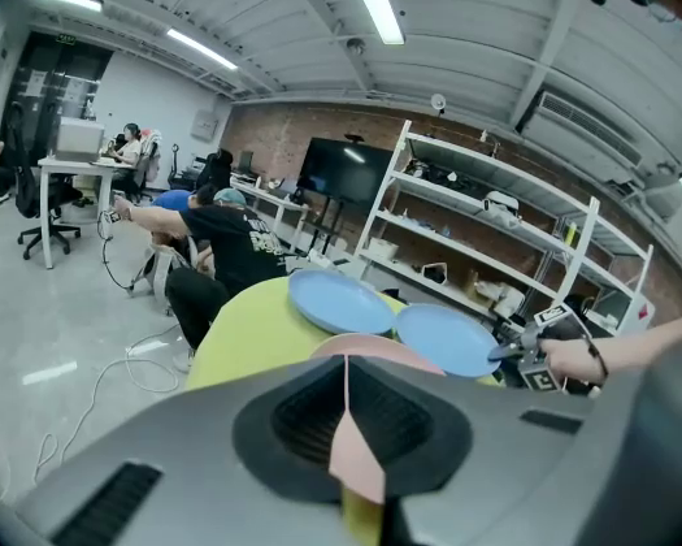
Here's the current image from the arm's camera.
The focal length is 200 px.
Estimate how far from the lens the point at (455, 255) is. Estimated at 2.09 metres.
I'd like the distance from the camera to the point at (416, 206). Around 2.22 metres.
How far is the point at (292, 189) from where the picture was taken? 2.57 metres.
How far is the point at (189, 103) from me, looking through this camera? The point at (189, 103) sits about 2.75 metres away.
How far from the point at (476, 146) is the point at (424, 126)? 0.71 metres or so.
